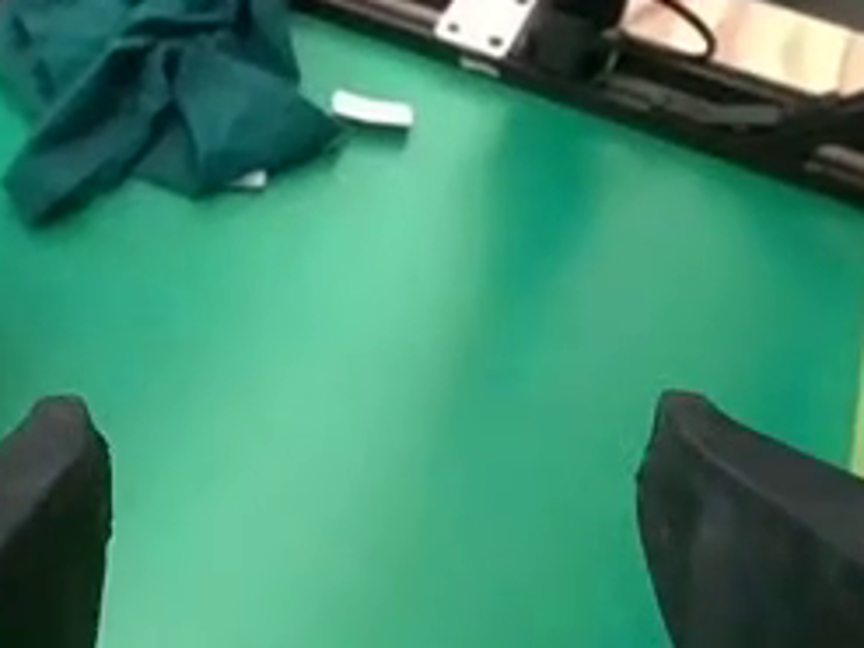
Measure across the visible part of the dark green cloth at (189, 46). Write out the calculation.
Physical span ≈ 18.6 cm
Endpoints: (5, 85), (290, 25)
Apparent span = √((290 - 5)² + (85 - 25)²) = 291 px
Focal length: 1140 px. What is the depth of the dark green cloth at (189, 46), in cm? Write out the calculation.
Distance = focal length · physical span / apparent span = 1140 · 18.6 / 291 = 72.9 cm
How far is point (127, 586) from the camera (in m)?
0.52
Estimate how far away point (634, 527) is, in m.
0.55
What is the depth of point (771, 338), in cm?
63.3
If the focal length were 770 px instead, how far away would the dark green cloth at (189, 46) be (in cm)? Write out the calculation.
Distance = focal length · physical span / apparent span = 770 · 18.6 / 291 = 49.2 cm
